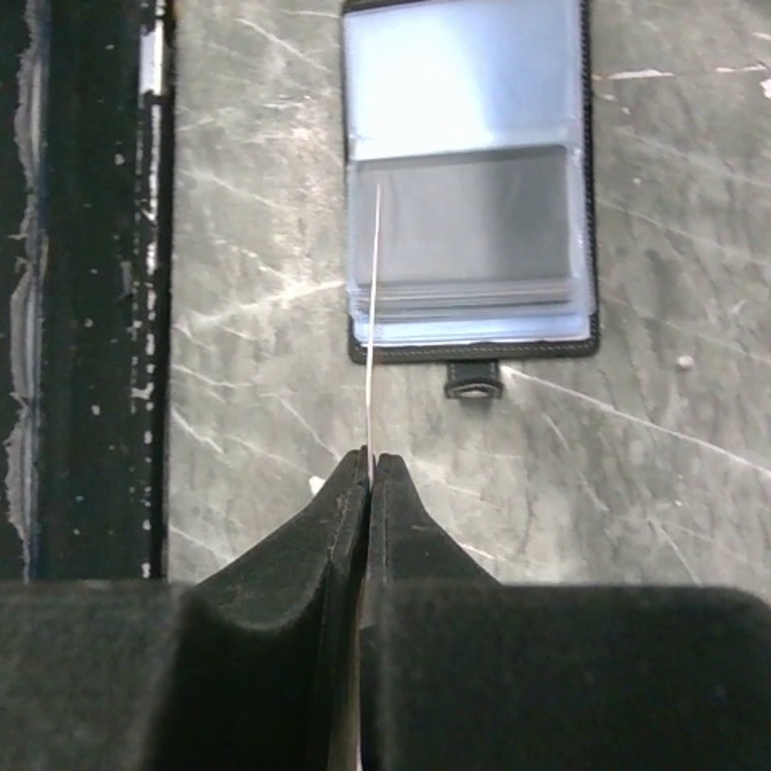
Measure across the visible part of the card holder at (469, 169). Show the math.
True size ~ 9.9 cm
Opposite edges: (346, 183), (591, 179)
Apparent size = sqrt((591 - 346)**2 + (183 - 179)**2) = 245 px
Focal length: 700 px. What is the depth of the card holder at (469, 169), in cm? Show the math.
Distance = focal length * true size / apparent size = 700 * 9.9 / 245 = 28.3 cm
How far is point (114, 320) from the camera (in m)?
0.326
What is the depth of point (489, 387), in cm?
28.6
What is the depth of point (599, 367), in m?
0.282
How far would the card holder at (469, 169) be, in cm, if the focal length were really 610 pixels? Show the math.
Distance = focal length * true size / apparent size = 610 * 9.9 / 245 = 24.6 cm
